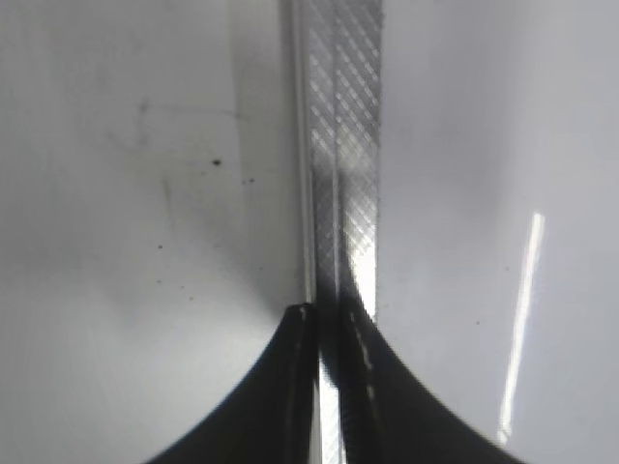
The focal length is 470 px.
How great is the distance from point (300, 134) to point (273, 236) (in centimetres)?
2.5

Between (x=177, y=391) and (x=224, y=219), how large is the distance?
0.048 meters

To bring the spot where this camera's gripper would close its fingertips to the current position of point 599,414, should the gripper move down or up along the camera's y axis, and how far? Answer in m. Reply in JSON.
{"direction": "down", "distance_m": 0.028}

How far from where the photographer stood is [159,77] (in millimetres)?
96

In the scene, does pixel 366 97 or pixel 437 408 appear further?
pixel 366 97

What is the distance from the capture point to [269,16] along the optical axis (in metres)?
0.095

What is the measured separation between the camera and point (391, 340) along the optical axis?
4.99 inches

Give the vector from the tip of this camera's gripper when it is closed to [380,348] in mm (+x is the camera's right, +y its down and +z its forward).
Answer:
(11, -9, -25)

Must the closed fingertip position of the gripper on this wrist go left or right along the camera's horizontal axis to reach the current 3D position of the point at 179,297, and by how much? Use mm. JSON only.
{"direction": "left", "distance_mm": 33}

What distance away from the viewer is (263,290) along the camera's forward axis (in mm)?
116

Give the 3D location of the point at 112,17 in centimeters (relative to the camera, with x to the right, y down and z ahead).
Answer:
(-3.7, -3.8, 9.1)

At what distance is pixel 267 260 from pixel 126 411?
0.174ft

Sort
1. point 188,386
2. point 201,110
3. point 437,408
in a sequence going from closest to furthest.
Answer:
point 437,408 → point 201,110 → point 188,386

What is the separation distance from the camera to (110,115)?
0.097 meters

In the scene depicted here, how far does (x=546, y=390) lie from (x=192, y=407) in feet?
0.339

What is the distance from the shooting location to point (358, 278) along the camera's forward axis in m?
0.115

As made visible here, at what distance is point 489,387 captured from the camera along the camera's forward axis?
13.9cm

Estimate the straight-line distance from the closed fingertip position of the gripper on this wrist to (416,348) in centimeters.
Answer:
2.8

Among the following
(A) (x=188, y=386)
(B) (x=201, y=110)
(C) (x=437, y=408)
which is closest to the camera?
(C) (x=437, y=408)

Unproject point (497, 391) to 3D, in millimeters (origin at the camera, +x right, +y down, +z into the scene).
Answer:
(55, 51, 141)

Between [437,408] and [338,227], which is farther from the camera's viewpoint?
[338,227]

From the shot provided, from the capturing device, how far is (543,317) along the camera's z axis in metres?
0.134

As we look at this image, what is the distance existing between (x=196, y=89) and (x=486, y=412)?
0.121 m

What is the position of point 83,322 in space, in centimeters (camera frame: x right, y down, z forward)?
(-5.2, 2.4, 11.0)

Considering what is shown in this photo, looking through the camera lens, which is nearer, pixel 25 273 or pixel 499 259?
pixel 25 273

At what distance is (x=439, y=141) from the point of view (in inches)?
4.34
